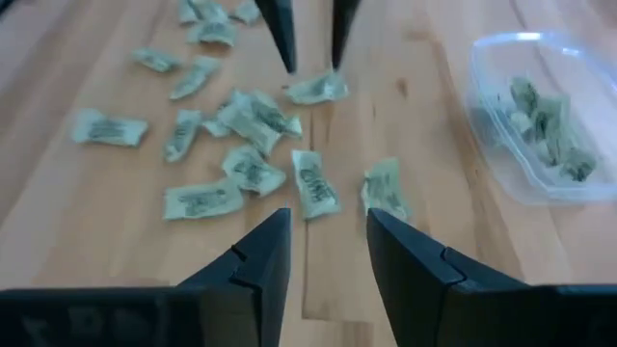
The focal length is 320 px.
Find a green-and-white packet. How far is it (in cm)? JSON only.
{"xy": [97, 128], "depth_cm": 25.9}
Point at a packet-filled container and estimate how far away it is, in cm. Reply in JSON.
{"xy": [543, 57], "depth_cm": 30.6}
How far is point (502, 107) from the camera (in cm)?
23.7
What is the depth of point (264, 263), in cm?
6.7
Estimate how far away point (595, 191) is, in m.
0.230
